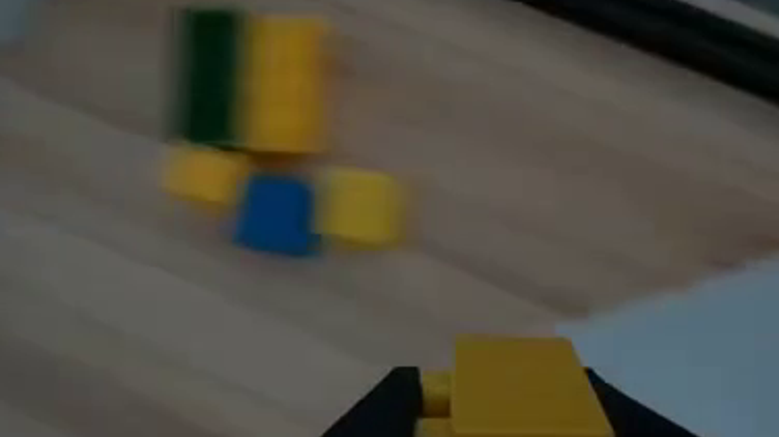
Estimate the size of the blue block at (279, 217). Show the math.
Actual size ≈ 3.2 cm
Edge pixels: (274, 250), (287, 177)
Size in pixels = √((287 - 274)² + (250 - 177)²) = 74 px
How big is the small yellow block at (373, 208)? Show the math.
Actual size ≈ 3.7 cm
Edge pixels: (321, 203), (403, 211)
Size in pixels = √((403 - 321)² + (211 - 203)²) = 82 px
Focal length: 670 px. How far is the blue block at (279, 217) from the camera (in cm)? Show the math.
Distance from the camera = focal length × actual size / size in pixels = 670 × 3.2 / 74 = 29.0 cm
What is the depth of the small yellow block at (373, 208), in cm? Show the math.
Distance from the camera = focal length × actual size / size in pixels = 670 × 3.7 / 82 = 30.2 cm
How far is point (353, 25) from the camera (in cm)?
32.5
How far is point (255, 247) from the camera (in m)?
0.291
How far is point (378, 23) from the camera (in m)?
0.325
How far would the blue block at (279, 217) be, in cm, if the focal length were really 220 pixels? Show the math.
Distance from the camera = focal length × actual size / size in pixels = 220 × 3.2 / 74 = 9.5 cm
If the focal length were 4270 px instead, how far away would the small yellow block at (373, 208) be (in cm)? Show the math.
Distance from the camera = focal length × actual size / size in pixels = 4270 × 3.7 / 82 = 192.7 cm
